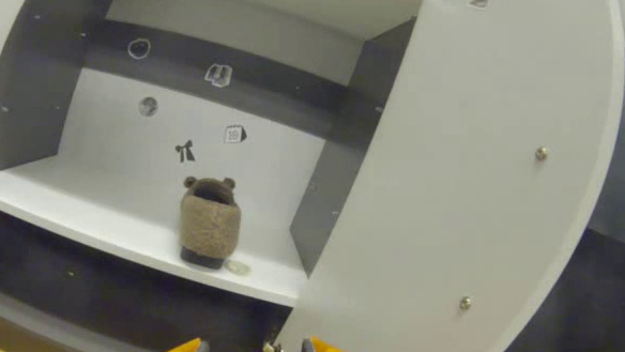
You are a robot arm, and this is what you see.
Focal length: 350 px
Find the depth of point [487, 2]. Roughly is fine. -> Roughly 25 centimeters
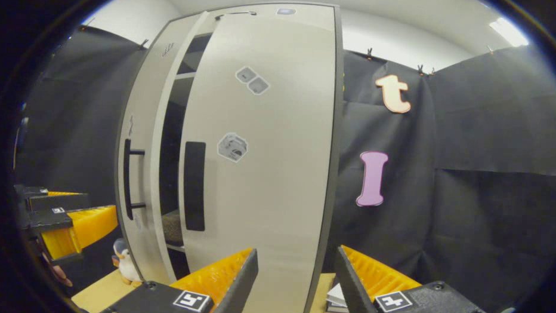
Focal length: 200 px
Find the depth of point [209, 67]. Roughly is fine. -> Roughly 27 centimeters
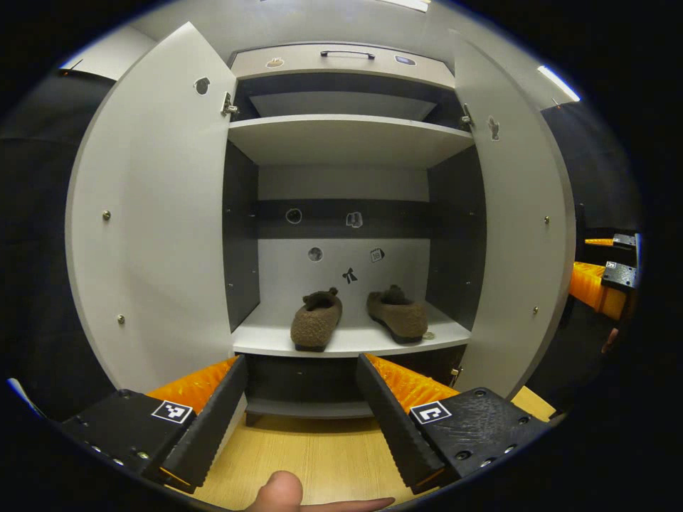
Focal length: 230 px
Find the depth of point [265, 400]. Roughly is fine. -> Roughly 52 centimeters
